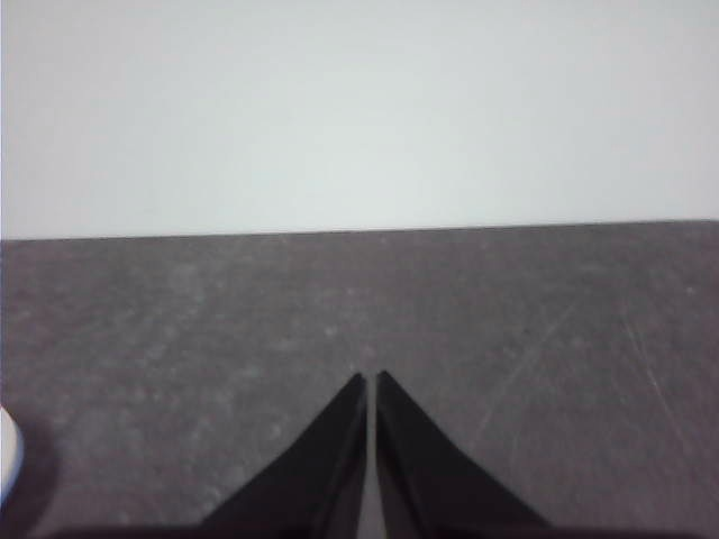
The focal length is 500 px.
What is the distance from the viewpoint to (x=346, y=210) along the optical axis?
0.729m

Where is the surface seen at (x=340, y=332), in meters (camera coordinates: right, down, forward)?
(-0.027, 0.063, 0.490)

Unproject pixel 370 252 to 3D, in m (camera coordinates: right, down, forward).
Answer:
(0.002, -0.021, 0.672)

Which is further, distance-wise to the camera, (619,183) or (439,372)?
(619,183)

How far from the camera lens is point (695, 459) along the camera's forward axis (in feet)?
1.096

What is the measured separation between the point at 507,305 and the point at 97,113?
57.6 cm

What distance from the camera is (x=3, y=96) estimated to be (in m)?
0.661

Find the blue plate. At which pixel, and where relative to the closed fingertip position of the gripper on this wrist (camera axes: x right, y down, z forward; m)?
(7, 455), offset (-0.224, 0.086, 0.189)

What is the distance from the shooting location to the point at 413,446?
0.086 meters

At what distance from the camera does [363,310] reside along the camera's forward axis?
0.529 metres

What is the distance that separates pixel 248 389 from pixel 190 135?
41.2 centimetres

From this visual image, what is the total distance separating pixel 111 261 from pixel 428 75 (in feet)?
1.568

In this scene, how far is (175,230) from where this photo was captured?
2.436ft

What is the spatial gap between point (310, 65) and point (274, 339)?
36.6 centimetres

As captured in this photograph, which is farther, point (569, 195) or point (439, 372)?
point (569, 195)

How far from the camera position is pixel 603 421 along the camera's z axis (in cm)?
37.0

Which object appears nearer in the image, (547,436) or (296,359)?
(547,436)

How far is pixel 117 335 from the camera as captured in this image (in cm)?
49.7
